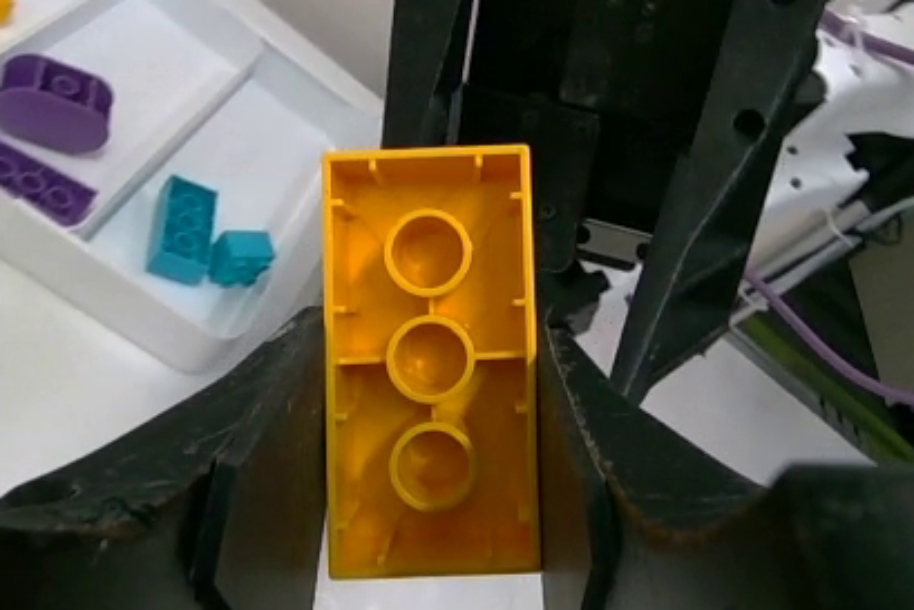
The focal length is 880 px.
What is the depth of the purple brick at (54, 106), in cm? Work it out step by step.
True span ≈ 4.9 cm
Opposite edges: (42, 143), (68, 65)
Span in the image = √((68 - 42)² + (143 - 65)²) = 82 px
Depth = focal length · true span / span in the image = 880 · 4.9 / 82 = 52.6 cm
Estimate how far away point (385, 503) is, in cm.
13.1
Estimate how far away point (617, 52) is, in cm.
23.2
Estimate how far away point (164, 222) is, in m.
0.516
